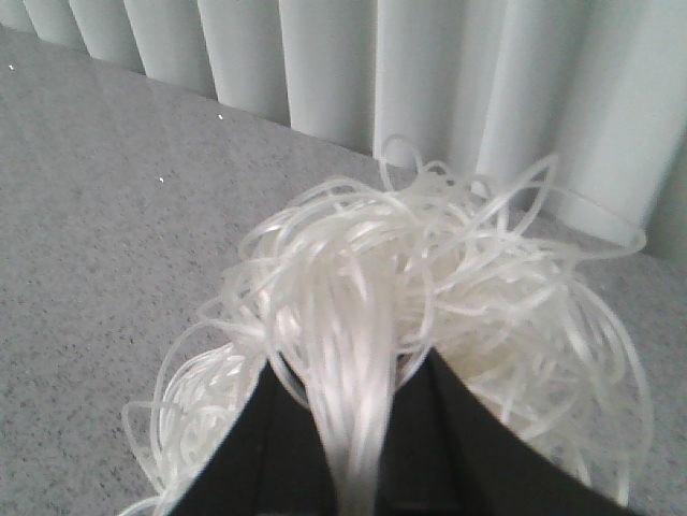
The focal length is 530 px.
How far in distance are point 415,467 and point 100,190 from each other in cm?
61.6

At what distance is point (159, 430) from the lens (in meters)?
0.398

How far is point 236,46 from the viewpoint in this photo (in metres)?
0.695

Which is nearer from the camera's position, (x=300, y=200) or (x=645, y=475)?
(x=645, y=475)

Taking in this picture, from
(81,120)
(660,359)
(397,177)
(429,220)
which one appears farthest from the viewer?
(81,120)

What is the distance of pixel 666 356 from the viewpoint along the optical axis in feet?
1.429

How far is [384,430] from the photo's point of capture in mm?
85

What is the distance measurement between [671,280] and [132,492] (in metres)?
0.488

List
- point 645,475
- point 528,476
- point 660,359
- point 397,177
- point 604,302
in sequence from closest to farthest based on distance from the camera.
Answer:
point 528,476 → point 645,475 → point 660,359 → point 604,302 → point 397,177

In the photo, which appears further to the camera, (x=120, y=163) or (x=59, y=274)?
(x=120, y=163)

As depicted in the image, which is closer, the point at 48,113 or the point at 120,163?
the point at 120,163

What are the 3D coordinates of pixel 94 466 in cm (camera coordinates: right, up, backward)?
(-17.4, -15.6, -37.8)

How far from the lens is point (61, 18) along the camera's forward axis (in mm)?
864

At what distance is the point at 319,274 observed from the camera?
110 mm

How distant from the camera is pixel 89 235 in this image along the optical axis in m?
0.556

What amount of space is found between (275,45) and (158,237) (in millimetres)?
293

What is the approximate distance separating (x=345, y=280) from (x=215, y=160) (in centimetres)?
57.8

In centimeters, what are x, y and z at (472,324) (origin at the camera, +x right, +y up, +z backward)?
(3.0, -1.8, -12.1)

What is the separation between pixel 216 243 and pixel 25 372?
20.0 cm

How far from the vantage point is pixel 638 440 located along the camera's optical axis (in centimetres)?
38.5

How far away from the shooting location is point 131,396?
1.374ft

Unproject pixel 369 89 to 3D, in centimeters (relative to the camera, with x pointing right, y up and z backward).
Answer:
(3.5, 18.2, -61.9)

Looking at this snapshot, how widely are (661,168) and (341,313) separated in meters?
0.466
